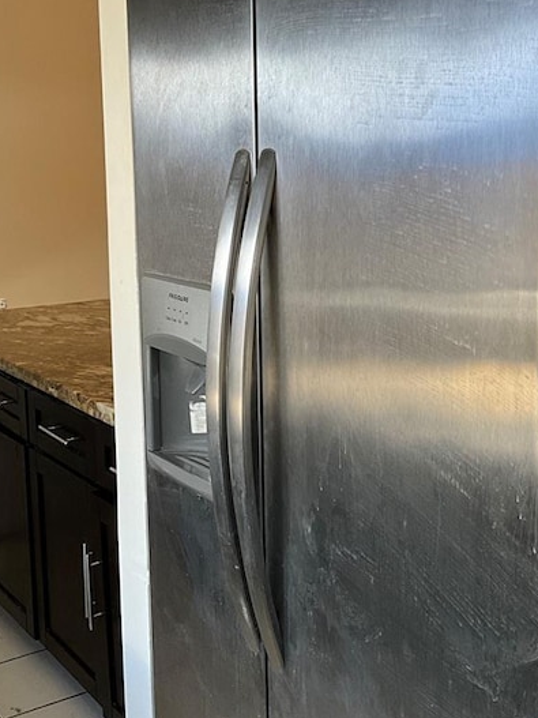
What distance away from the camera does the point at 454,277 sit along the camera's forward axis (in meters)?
0.98

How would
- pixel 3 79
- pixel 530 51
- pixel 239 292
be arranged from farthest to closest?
pixel 3 79, pixel 239 292, pixel 530 51

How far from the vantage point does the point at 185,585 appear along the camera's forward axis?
1.61 metres

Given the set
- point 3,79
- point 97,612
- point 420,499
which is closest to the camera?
point 420,499

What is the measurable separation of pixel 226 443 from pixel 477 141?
22.5 inches

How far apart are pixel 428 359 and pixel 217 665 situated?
0.77m

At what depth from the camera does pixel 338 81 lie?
1104 mm

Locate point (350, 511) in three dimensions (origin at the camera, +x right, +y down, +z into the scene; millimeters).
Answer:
(101, 188, 1189)

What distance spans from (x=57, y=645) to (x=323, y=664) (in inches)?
65.1

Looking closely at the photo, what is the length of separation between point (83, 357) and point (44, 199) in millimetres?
1124

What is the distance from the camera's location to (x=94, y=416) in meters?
2.32

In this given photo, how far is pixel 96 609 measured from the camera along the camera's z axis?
8.05 ft

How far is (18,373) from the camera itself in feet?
8.93

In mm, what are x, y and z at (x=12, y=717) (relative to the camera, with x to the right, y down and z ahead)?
(-713, 994, 2701)

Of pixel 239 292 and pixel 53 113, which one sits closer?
pixel 239 292

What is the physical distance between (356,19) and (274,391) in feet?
1.63

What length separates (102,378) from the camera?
2.56 m

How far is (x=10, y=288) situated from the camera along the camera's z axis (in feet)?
12.2

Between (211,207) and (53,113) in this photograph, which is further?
(53,113)

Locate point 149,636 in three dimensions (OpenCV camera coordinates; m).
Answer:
(-0.23, 0.53, 1.83)

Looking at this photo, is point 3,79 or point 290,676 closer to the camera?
point 290,676

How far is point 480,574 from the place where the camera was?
3.31ft

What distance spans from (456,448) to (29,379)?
6.13ft
